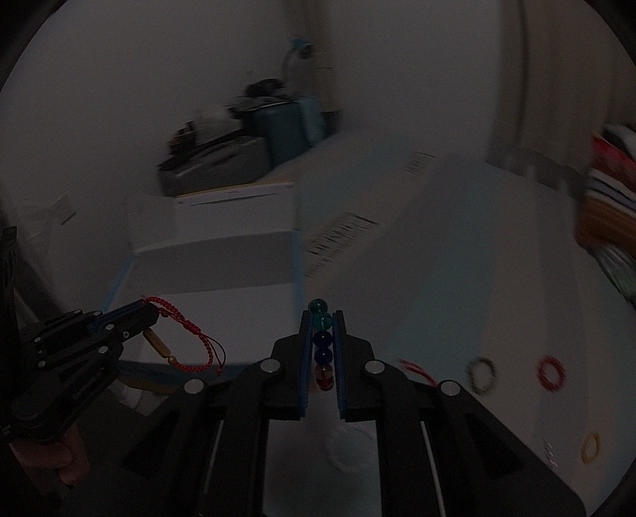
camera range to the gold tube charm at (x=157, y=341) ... 14.6 cm
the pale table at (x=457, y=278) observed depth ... 45.2 cm
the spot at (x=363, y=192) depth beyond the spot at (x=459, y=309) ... 35.7 cm
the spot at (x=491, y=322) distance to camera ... 36.2 cm
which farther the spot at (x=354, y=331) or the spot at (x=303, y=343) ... the spot at (x=354, y=331)
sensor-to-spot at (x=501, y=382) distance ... 27.2 cm
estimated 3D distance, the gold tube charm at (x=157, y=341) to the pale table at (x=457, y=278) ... 50.5 cm
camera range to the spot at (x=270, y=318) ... 40.3 cm
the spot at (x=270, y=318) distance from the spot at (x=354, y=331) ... 14.3 cm
